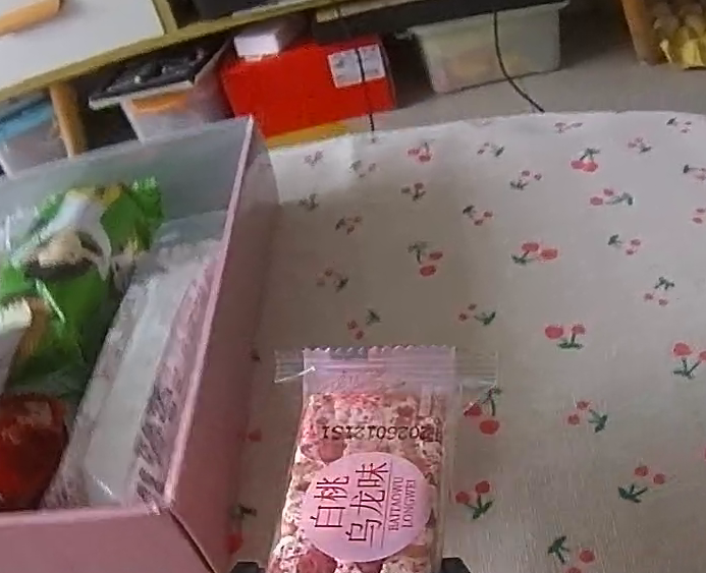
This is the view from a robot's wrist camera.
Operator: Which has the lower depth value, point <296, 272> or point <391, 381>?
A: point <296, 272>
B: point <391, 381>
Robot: B
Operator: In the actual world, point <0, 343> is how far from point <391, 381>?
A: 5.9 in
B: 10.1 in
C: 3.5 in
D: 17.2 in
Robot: A
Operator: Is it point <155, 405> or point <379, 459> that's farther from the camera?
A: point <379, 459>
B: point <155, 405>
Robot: B
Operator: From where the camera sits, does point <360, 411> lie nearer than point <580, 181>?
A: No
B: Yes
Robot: B
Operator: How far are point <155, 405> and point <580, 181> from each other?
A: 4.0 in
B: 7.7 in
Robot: B
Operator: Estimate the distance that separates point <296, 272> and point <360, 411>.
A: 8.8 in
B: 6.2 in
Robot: B
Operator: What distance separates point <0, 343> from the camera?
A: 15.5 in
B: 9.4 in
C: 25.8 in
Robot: B
